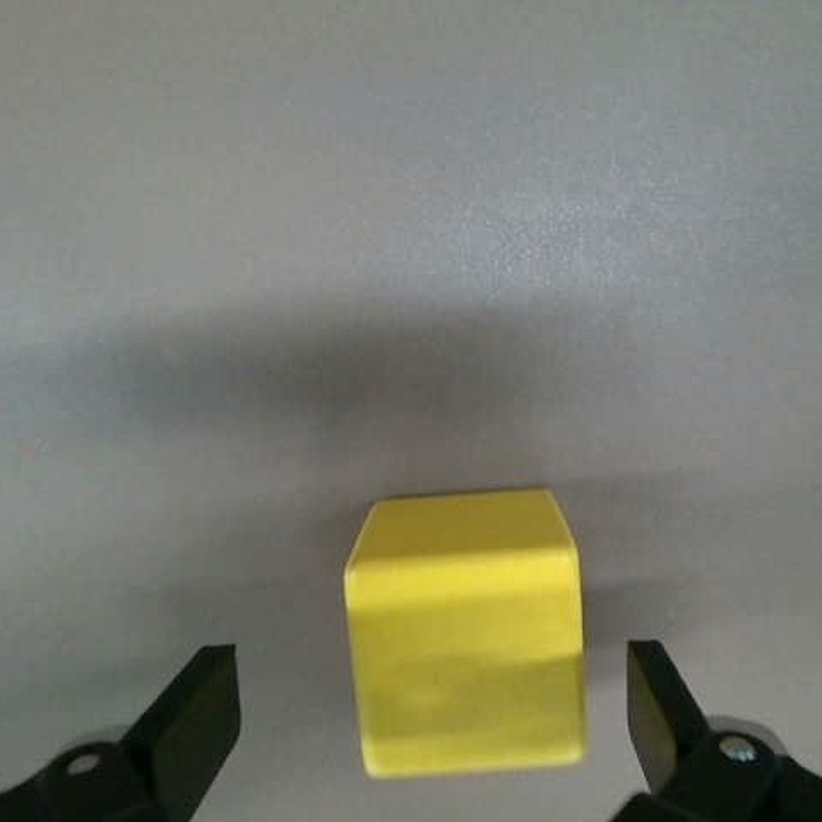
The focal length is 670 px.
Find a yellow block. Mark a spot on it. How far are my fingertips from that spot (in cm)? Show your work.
Where the fingertips would meet: at (433, 655), depth ≈ 16.4 cm
Yellow block: at (459, 581), depth ≈ 14.0 cm
Forward = object depth - fingertip depth = 14.0 - 16.4 = -2.4 cm
Right of the fingertips ≈ 0.7 cm
Down from the fingertips ≈ -2.4 cm
Distance = √(forward² + right² + down²) = √((-2.4)² + 0.7² + (-2.4)²) = 3.5 cm
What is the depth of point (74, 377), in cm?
17.5
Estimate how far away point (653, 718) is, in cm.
12.7
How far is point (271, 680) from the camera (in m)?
0.19
